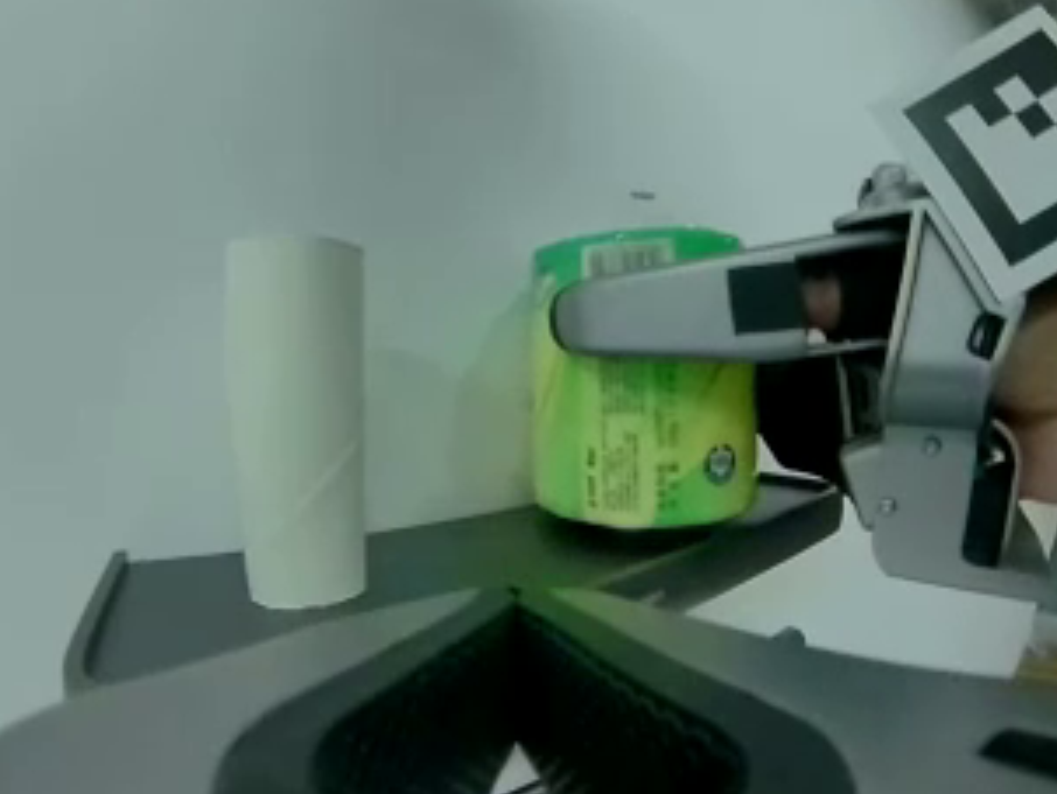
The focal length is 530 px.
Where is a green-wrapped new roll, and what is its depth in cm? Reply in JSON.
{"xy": [635, 445], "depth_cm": 17.3}
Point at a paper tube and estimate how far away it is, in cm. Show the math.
Position in the image: (292, 292)
Edge pixels: (232, 421), (362, 421)
Size in pixels = 362 - 232 = 130 px
Actual size ≈ 3.5 cm
Distance = focal length * actual size / size in pixels = 530 * 3.5 / 130 = 14.3 cm
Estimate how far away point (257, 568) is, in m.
0.130
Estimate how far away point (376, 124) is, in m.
0.214
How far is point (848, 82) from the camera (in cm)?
48.8
